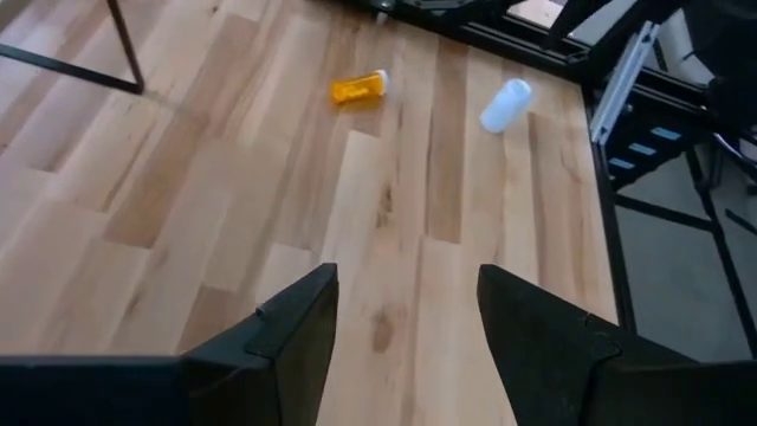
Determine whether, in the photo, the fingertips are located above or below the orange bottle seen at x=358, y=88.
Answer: below
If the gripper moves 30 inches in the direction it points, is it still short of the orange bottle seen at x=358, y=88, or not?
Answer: nope
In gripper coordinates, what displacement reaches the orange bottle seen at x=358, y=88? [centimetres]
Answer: left 3.6, up 4.4, forward 34.9
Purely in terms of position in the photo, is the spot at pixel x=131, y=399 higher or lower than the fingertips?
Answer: lower
